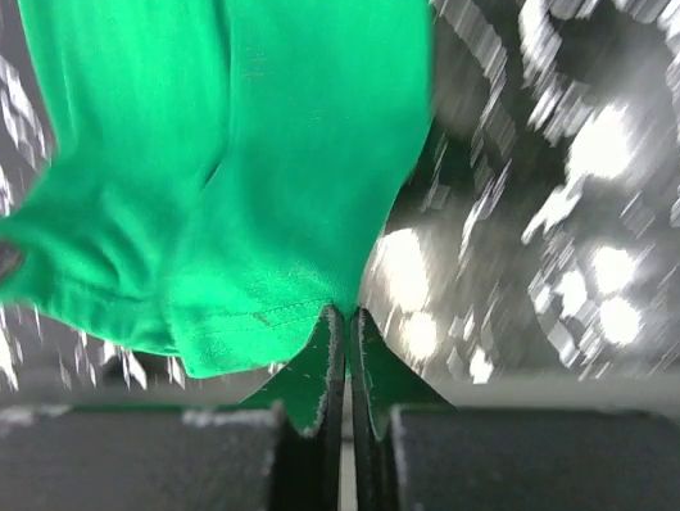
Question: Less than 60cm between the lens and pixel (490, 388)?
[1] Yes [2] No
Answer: [1] Yes

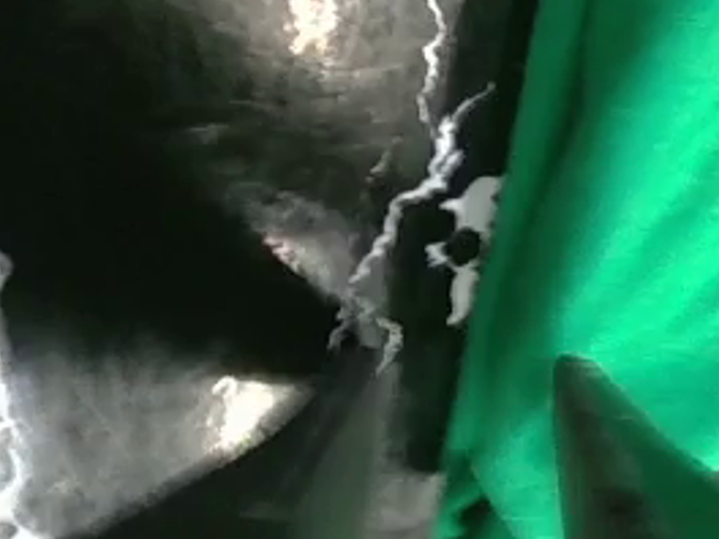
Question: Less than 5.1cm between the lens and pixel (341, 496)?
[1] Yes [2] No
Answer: [2] No

